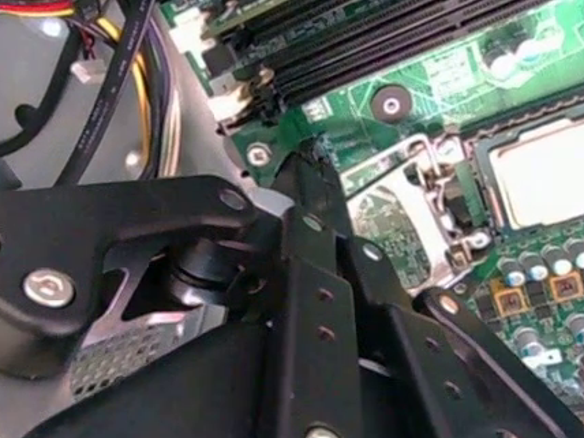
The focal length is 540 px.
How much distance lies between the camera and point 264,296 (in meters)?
0.103

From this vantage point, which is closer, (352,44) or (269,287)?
(269,287)

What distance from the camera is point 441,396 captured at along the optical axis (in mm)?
84

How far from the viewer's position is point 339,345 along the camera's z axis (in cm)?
8.4

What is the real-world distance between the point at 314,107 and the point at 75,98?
82 mm

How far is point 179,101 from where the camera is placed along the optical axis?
179mm

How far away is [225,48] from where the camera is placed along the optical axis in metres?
0.136

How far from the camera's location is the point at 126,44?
0.470 feet

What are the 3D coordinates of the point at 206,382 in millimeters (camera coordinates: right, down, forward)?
(-12, 23, 74)

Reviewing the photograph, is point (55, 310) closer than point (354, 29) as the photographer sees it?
Yes

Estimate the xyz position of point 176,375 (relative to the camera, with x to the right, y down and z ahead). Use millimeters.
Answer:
(-16, 21, 73)

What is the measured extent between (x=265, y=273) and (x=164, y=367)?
38 millimetres

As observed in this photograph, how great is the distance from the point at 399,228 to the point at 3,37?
14.6 cm

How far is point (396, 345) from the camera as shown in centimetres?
9.5

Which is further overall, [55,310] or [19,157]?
[19,157]

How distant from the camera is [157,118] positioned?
0.517 ft

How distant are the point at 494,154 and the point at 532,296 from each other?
6.5 centimetres
